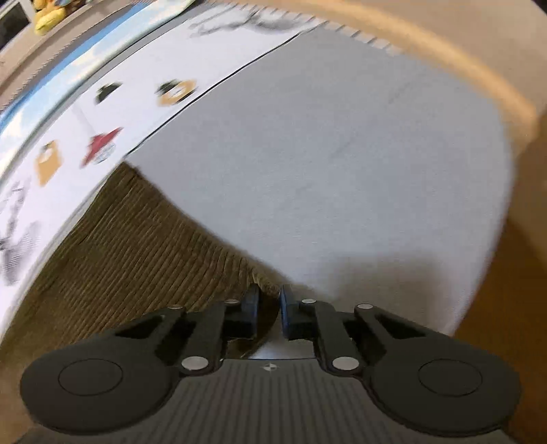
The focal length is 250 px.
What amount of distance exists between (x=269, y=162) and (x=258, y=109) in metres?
0.08

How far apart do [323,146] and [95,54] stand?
74.1 cm

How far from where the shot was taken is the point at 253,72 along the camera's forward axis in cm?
30.9

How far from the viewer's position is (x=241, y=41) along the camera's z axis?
35.2 cm

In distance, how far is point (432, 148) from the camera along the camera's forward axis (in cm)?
24.1

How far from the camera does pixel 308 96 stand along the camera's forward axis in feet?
0.92

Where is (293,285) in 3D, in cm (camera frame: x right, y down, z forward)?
(1.8, 4.5, 20.3)

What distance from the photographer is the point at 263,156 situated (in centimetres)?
25.1

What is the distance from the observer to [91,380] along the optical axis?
1.65 inches

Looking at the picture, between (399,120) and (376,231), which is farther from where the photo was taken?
(399,120)

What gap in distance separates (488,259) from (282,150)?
24.7 cm

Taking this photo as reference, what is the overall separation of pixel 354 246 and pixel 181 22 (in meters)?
0.65

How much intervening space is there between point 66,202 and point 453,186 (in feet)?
1.56

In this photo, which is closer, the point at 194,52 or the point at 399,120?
the point at 399,120

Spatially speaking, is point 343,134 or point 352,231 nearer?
point 352,231

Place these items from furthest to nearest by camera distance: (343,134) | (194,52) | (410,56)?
(194,52)
(410,56)
(343,134)

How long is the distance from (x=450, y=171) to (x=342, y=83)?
17.7 cm

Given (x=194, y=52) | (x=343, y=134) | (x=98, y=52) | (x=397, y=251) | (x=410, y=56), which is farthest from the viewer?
(x=98, y=52)

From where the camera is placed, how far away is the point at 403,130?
0.826 feet

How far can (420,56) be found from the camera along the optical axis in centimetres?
29.4

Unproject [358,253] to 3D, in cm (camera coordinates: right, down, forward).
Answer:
(7.4, 2.0, 20.7)

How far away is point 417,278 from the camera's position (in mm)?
194

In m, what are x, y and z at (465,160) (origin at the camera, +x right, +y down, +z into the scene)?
(0.231, -0.083, 0.232)
